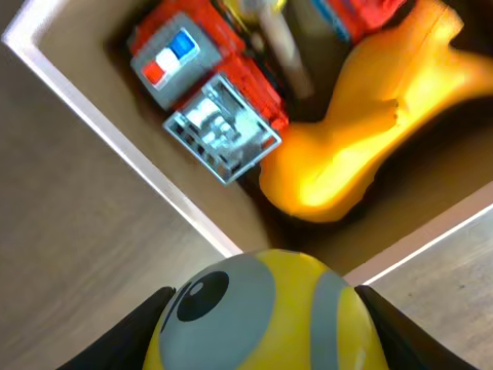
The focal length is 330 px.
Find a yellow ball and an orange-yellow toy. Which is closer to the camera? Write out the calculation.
Yellow ball: pixel (265, 312), depth ≈ 6.9 cm
Orange-yellow toy: pixel (409, 76), depth ≈ 17.1 cm
Comparison: 6.9 < 17.1
Closer: yellow ball
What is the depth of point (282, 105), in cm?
19.4
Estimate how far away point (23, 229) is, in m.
0.295
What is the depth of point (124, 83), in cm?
18.1
